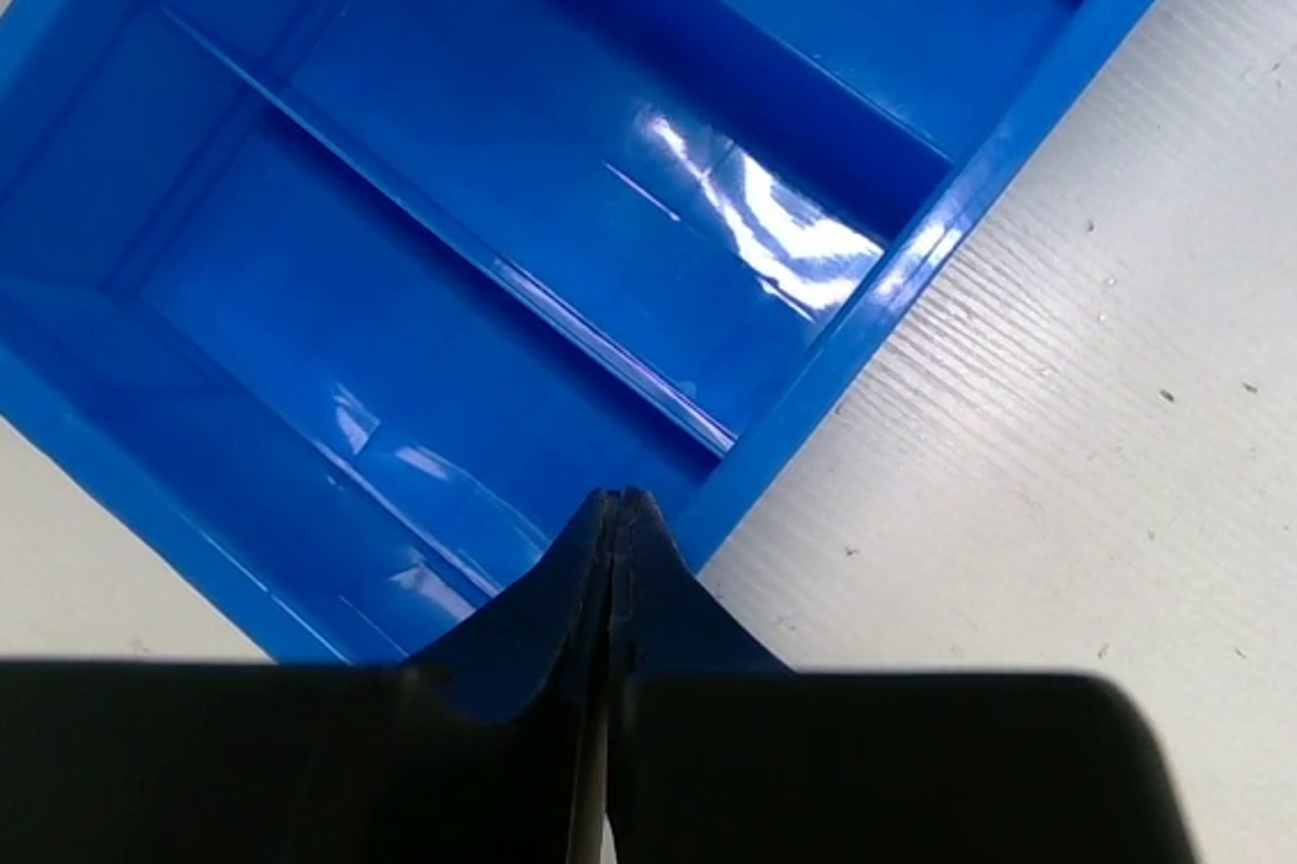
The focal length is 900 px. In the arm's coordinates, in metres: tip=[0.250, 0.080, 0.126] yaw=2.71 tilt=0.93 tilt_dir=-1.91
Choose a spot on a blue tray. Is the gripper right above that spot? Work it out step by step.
Blue tray: at (397, 198)
Going straight down, the gripper lands at: (683, 484)
Offset right in the image ≈ -0.068 m
Offset up in the image ≈ 0.071 m
Image right, in the arm's axes = (cos(yaw), sin(yaw)) = (cos(2.71), sin(2.71)) = (-0.908, 0.418)
Image up, in the arm's axes = (-sin(yaw), cos(yaw)) = (-0.418, -0.908)
Move = offset right × image right + offset up × image up = -0.068 × (-0.908, 0.418) + 0.071 × (-0.418, -0.908) = (0.032, -0.093) m
Target = tip + move = (0.250, 0.080) + (0.032, -0.093) = (0.282, -0.013) m
Distance to move = √(0.032² + (-0.093)²) = 0.098 m
Lined up (within 0.02 m)? 0.098 ≥ 0.02, so no
